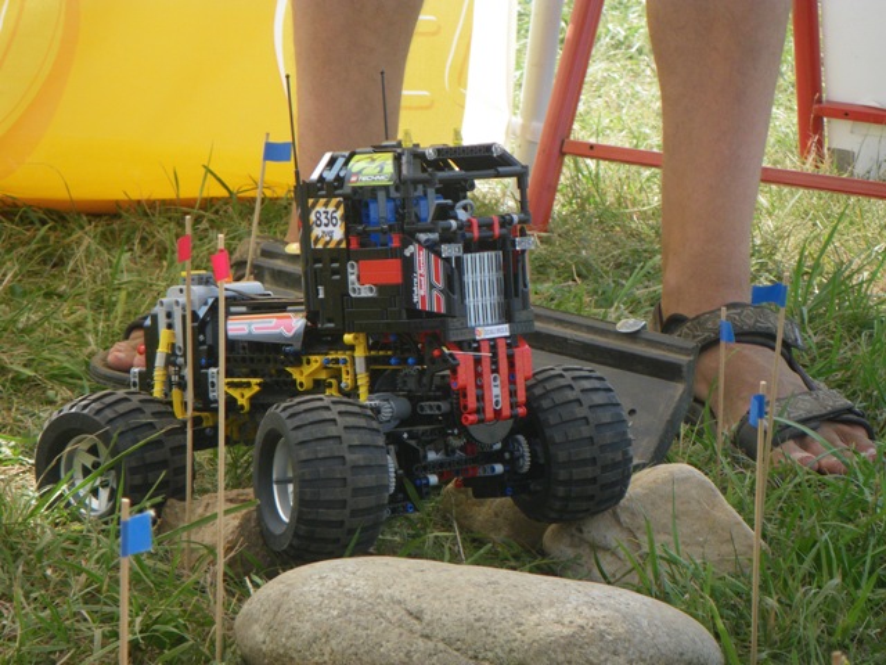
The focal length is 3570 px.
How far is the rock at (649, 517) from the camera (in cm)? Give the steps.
Edge pixels: (543, 551), (751, 527)
True size ≈ 14.3 cm
Size in the image = √((751 − 543)² + (551 − 527)²) = 209 px
Depth = focal length × true size / size in the image = 3570 × 14.3 / 209 = 244.3 cm
